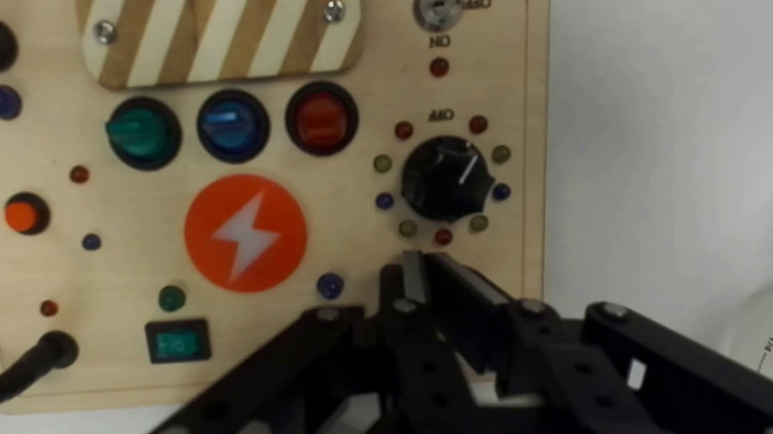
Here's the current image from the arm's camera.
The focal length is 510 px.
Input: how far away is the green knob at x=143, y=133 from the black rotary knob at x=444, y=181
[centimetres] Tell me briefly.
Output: Looks like 9.1 centimetres.
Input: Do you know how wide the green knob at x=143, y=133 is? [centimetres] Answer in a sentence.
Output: It's about 2.3 centimetres across.
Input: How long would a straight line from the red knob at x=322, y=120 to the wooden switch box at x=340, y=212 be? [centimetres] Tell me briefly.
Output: 3.0 centimetres or so.
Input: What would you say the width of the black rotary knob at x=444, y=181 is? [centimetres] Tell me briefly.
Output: Around 2.6 centimetres across.
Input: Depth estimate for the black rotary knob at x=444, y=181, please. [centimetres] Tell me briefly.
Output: Approximately 14.6 centimetres.
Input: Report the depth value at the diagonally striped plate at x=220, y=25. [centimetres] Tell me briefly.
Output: Looks like 14.9 centimetres.
